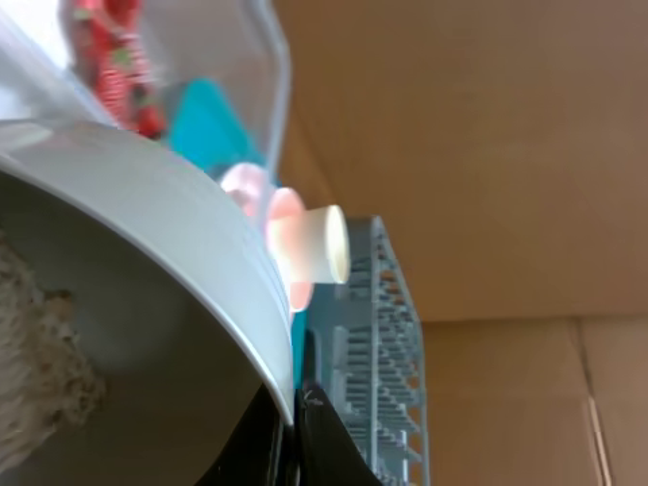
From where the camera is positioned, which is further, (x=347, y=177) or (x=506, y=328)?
(x=506, y=328)

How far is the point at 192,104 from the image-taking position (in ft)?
1.213

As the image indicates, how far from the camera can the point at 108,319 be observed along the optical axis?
0.429ft

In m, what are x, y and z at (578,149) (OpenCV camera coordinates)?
(0.372, -0.138, 0.669)

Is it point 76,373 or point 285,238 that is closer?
point 76,373

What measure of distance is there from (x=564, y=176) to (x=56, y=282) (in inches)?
30.00

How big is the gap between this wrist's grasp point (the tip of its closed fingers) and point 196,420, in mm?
48

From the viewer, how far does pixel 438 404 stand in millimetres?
1179

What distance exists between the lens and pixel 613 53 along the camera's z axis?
539mm

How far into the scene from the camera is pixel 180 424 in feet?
0.422

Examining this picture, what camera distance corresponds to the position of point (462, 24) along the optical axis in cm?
52.1

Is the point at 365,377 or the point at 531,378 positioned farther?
the point at 531,378

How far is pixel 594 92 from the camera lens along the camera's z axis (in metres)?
0.586

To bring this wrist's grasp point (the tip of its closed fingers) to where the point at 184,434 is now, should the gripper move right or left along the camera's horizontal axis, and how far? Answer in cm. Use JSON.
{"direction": "left", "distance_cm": 3.4}

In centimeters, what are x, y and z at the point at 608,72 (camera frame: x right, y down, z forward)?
(34.7, -20.9, 56.0)

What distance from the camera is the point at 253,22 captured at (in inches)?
11.47

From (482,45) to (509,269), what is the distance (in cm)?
56.7

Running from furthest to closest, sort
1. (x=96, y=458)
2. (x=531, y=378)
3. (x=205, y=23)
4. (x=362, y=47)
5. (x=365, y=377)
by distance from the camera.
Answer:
(x=531, y=378) > (x=362, y=47) > (x=365, y=377) > (x=205, y=23) > (x=96, y=458)

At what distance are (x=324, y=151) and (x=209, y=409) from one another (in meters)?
0.618

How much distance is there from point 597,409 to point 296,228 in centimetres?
103.2

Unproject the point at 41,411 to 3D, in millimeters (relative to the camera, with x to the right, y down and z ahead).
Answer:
(-83, 49, 122)

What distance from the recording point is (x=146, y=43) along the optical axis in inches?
12.14

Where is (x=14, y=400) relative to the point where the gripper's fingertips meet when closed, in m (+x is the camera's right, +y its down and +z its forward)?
(-0.080, 0.011, 0.023)

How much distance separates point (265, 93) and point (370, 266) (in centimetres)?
31.7

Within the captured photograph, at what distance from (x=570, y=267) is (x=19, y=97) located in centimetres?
101.8

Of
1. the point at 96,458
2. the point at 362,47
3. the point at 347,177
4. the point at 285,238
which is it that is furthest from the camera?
the point at 347,177

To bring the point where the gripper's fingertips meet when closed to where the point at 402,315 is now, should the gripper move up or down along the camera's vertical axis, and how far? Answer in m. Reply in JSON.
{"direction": "down", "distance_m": 0.109}
